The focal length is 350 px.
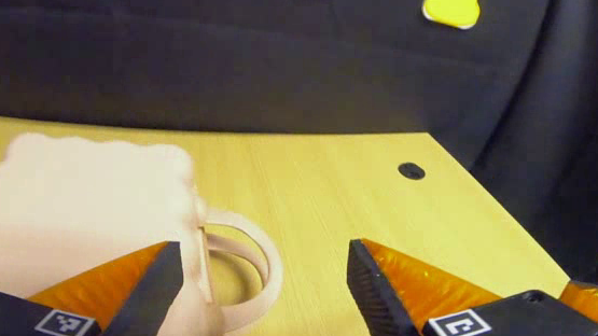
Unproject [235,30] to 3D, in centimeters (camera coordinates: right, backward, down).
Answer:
(-8.3, -41.1, -20.2)

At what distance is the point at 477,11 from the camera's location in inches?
18.10

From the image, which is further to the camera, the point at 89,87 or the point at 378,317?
the point at 89,87

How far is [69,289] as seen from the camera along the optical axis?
97mm

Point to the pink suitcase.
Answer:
(68, 236)

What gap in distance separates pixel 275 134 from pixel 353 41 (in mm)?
237

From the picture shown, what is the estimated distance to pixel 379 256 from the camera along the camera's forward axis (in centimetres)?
13.8

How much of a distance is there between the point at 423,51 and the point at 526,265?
1.461 feet

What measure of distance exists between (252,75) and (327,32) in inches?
5.11

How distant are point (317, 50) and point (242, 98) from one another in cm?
14.1

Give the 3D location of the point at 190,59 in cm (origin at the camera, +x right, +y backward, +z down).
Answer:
(-15.0, -43.5, -16.6)

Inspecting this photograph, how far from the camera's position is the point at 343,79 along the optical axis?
20.57 inches

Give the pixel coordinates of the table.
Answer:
[313,213]

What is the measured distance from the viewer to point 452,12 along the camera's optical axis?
0.453 meters

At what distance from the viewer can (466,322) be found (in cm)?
8.2

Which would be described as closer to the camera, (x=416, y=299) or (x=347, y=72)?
(x=416, y=299)

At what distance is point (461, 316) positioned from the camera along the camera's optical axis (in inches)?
3.36

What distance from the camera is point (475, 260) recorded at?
479mm
